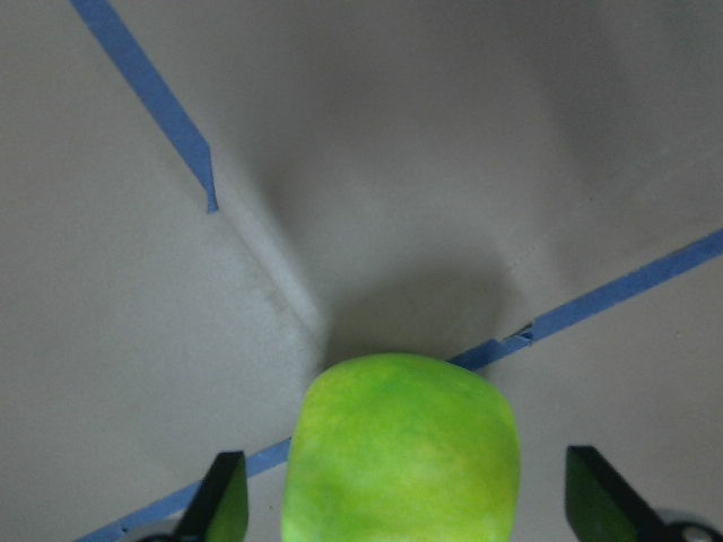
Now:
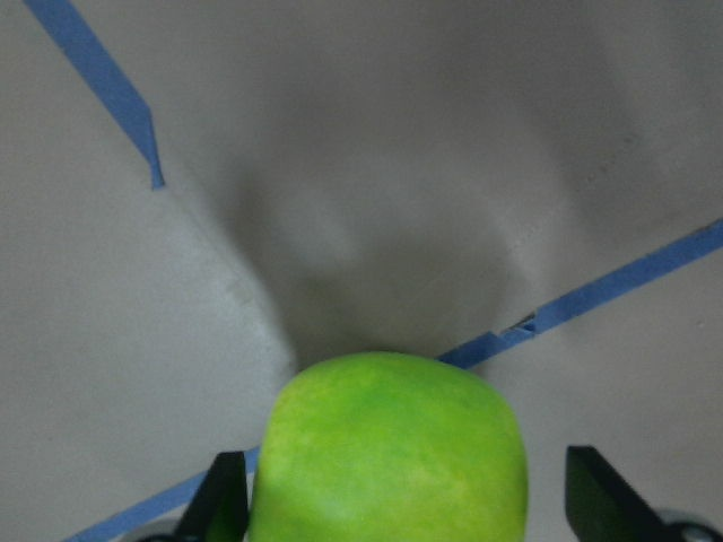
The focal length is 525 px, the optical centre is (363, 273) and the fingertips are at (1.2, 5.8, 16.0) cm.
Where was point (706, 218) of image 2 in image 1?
[680, 242]
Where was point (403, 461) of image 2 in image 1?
[414, 439]
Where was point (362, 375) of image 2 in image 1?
[381, 369]
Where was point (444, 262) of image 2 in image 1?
[453, 278]
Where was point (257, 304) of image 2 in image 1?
[291, 312]
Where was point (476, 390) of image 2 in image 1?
[478, 385]
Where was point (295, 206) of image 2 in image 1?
[327, 228]
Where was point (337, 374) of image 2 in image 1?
[359, 368]
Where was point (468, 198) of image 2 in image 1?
[474, 222]
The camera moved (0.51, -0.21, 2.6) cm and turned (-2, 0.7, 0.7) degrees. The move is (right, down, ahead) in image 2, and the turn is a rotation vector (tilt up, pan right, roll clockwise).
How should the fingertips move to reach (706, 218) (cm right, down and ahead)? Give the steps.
Same point in image 1: (680, 242)
Lens distortion: small
Without the rotation = (680, 242) rotated by (2, -0.7, -0.7) degrees = (672, 220)
Shift in x = 672 - 706 = -34 px
Pixels from centre = 672 - 363 = 309 px
Depth = (focal length · move right - pixels from centre · move ahead) / shift = (525 · 0.51 - 309 · 2.6) / (-34) = (267.75 - 803.4) / (-34) = -535.65 / (-34) = 15.8 cm
Right of the camera = (x - centre x) · depth / focal length = (706 - 363) · 15.8 / 525 = 10.3 cm
Down from the camera = (y - centre y) · depth / focal length = (218 - 273) · 15.8 / 525 = -1.7 cm
Offset = (right, down, depth) - fingertips = (10.3, -1.7, 15.8) - (1.2, 5.8, 16.0) = (9.1, -7.5, -0.2) cm
Between the fingers? no
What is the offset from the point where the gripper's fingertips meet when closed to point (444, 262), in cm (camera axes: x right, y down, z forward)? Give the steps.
Same point in image 1: (453, 278)
Lens distortion: small
Without the rotation = (453, 278) rotated by (2, -0.7, -0.7) degrees = (446, 259)
Shift in y = 259 - 262 = -3 px, too small to triangulate
Estimated depth ≈ 16.0 cm
Right of the camera = (x - centre x) · depth / focal length = (444 - 363) · 16.0 / 525 = 2.5 cm
Down from the camera = (y - centre y) · depth / focal length = (262 - 273) · 16.0 / 525 = -0.3 cm
Offset = (right, down, depth) - fingertips = (2.5, -0.3, 16.0) - (1.2, 5.8, 16.0) = (1.3, -6.1, 0.0) cm
Between the fingers? no
